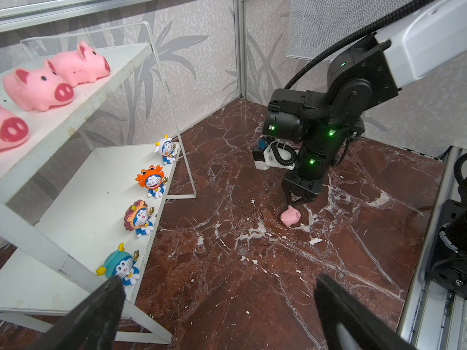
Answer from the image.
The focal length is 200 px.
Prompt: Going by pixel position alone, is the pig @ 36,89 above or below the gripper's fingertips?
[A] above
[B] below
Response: A

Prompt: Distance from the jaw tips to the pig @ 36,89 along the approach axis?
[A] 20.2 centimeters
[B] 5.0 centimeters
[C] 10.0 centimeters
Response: C

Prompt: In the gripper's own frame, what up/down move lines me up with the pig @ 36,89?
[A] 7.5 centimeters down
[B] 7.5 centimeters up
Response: B

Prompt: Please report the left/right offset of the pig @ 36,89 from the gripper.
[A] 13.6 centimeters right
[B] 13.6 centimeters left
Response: B

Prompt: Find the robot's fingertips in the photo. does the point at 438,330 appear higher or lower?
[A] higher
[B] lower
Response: B

